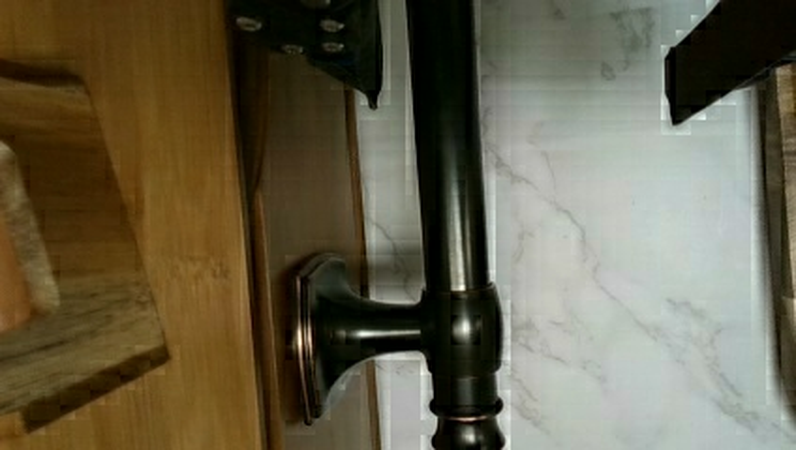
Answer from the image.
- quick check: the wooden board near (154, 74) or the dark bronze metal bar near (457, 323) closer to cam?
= wooden board
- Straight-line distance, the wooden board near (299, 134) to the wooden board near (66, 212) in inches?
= 3.0
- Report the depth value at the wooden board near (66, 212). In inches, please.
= 5.3
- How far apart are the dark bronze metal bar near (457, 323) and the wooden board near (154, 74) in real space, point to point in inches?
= 4.4
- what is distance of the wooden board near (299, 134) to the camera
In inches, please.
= 7.5
